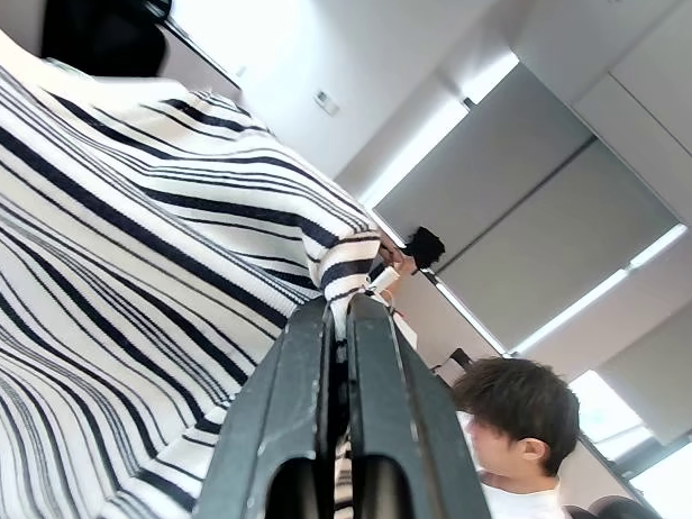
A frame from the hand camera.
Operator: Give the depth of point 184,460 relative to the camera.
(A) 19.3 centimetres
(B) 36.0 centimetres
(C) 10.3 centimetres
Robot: C
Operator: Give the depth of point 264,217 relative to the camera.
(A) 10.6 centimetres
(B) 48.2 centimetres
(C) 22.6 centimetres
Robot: A
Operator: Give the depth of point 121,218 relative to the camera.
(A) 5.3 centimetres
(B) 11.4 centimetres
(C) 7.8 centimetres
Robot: B
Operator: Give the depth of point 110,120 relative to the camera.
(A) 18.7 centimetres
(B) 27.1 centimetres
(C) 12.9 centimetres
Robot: C
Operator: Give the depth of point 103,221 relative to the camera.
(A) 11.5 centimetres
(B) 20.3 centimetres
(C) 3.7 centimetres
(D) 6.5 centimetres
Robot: A
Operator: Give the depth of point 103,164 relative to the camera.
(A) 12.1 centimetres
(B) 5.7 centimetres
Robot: A
